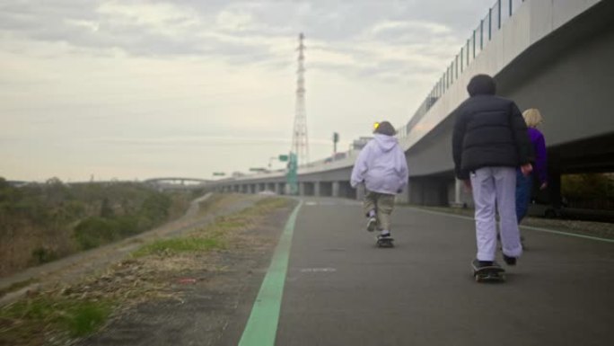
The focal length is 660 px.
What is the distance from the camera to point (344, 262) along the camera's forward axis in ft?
25.4

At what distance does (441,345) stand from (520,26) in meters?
13.7

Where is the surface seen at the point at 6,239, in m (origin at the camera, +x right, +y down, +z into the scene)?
(-12.97, 2.87, 28.39)

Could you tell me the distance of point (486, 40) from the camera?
2120 centimetres

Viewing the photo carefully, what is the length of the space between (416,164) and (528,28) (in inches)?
1154

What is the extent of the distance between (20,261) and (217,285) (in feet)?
67.8

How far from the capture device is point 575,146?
19.2 m

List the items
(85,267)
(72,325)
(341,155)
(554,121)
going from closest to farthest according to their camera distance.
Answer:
(72,325), (85,267), (554,121), (341,155)

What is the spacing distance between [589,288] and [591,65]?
369 inches

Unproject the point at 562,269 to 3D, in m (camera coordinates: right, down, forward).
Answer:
(2.71, 1.02, 6.99)

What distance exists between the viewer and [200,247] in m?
9.43

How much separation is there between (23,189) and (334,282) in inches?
1714

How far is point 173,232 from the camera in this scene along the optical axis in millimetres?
20172

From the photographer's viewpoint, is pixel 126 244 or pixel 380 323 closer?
pixel 380 323

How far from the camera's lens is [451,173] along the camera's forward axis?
42219 mm

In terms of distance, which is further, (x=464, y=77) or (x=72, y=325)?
(x=464, y=77)

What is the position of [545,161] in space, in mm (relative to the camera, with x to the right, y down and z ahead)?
(2954, -145, 8148)

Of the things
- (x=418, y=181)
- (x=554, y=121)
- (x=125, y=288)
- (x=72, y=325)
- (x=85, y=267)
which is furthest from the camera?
(x=418, y=181)

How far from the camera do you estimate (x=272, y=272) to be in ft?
23.1

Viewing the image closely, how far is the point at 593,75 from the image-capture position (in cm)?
1392

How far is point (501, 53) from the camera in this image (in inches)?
720

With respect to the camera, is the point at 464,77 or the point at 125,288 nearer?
the point at 125,288

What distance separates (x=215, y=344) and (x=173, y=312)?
3.33 ft
